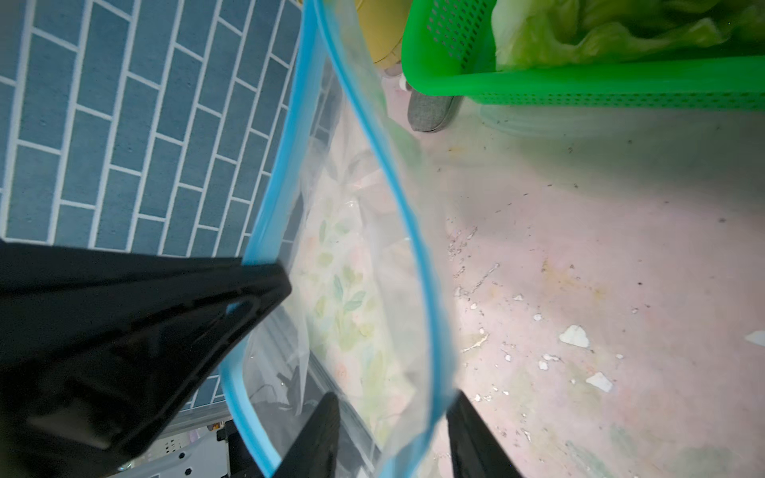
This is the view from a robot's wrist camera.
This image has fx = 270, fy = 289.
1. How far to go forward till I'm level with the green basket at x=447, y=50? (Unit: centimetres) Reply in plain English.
The approach-axis offset between the TCP and the green basket at x=447, y=50 is 30.8 cm.
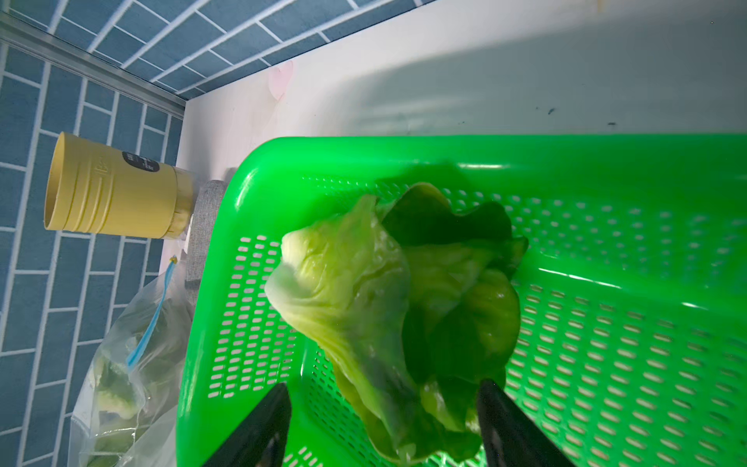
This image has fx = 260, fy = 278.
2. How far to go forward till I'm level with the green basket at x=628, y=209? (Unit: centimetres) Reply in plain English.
The approach-axis offset between the TCP and the green basket at x=628, y=209 is 2.6 cm.
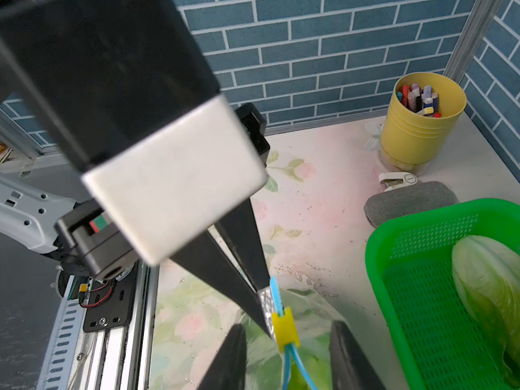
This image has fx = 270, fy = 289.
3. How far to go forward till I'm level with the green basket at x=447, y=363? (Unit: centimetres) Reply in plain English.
The approach-axis offset between the TCP and the green basket at x=447, y=363 is 17.5 cm.
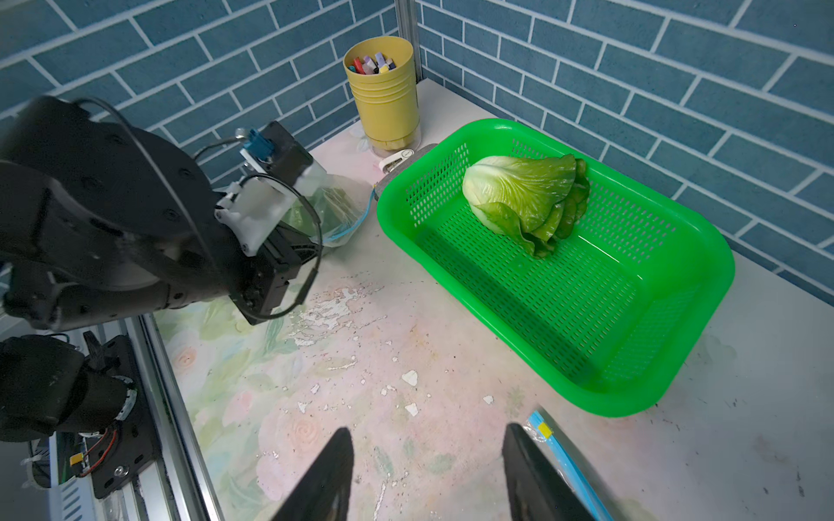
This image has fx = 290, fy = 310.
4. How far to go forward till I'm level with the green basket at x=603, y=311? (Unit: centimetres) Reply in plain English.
The approach-axis offset between the TCP and the green basket at x=603, y=311 is 27.0 cm.
